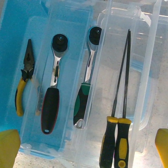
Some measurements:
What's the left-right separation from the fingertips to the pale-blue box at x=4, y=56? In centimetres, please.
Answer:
15.2 centimetres left
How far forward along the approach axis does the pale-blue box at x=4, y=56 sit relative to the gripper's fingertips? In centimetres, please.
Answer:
about 18.1 centimetres
